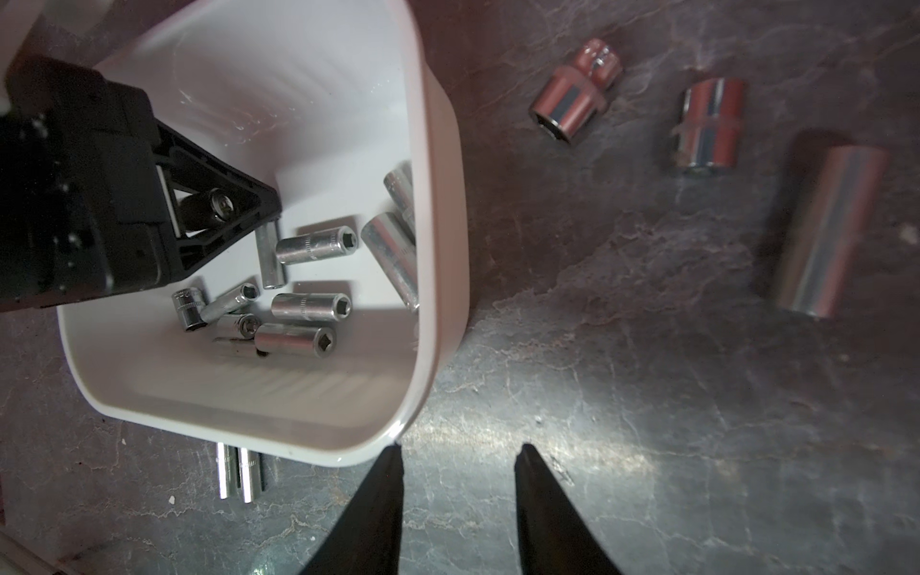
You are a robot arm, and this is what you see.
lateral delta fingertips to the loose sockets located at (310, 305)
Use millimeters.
Best guess: 83 millimeters to the left.
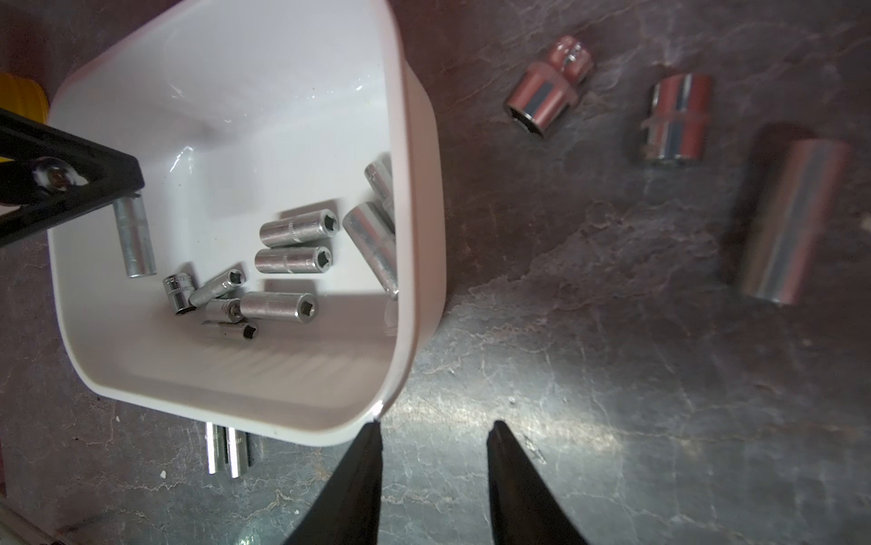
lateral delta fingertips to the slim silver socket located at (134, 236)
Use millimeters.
Best guess: 158 millimeters to the left.
